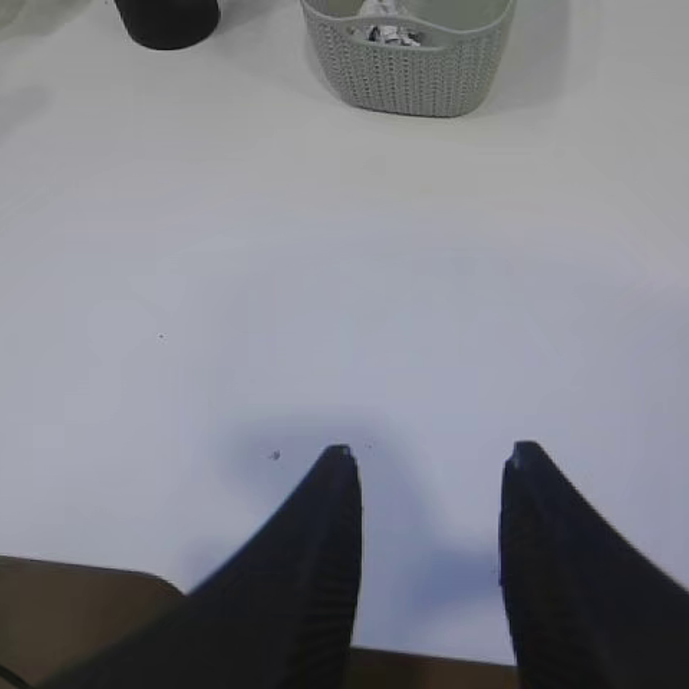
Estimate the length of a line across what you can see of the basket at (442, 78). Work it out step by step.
Physical span: about 13.2 cm
Edges: (319, 58), (500, 58)
Apparent span = 500 - 319 = 181 px
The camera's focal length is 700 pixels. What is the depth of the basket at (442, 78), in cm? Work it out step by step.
Distance from the camera = focal length * physical span / apparent span = 700 * 13.2 / 181 = 51.0 cm
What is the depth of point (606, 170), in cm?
52.9
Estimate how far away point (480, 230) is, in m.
0.502
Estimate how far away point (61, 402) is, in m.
0.438
